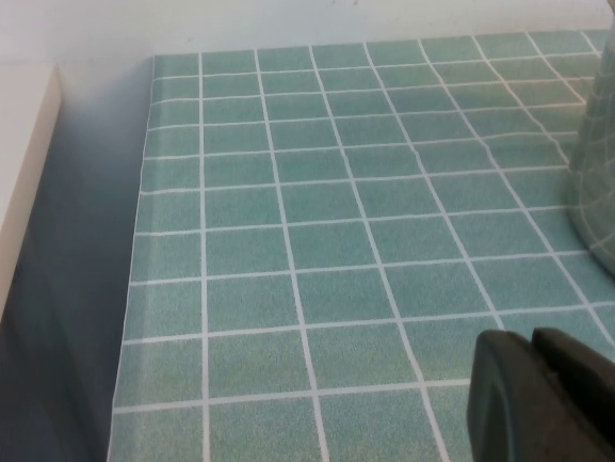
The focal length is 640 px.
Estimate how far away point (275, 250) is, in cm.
37.9
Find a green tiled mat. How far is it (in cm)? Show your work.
Location: (338, 227)
Endpoints: (135, 247), (581, 245)
Span in pixels = √((581 − 135)² + (247 − 245)²) = 446 px
Physical span ≈ 26.1 cm
Distance = focal length × physical span / span in pixels = 640 × 26.1 / 446 = 37.5 cm
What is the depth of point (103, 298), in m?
0.766
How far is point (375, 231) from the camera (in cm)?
39.1
